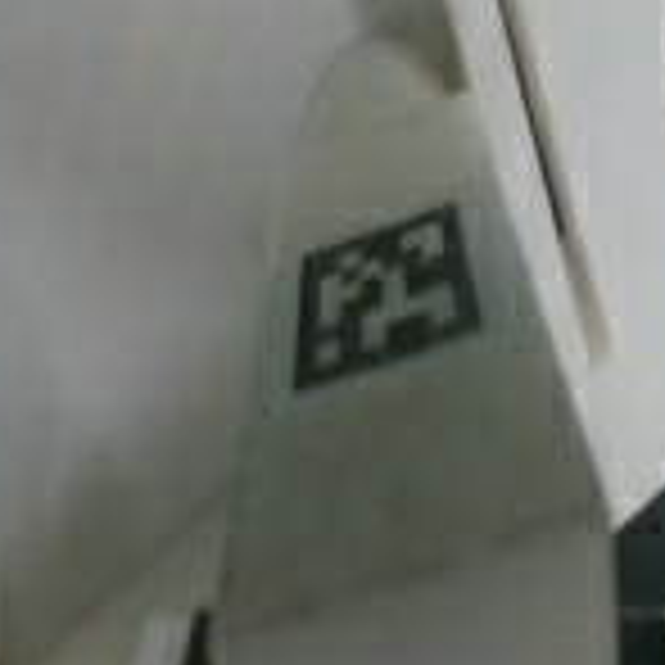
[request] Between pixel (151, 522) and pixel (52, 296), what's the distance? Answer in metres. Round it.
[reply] 0.03 m.
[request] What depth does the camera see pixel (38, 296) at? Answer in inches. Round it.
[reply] 6 in.
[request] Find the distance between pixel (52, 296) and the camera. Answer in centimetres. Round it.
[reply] 14 cm.
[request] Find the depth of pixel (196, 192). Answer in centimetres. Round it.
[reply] 14 cm.
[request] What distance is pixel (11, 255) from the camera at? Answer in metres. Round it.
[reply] 0.14 m.
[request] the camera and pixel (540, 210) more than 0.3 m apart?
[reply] No.
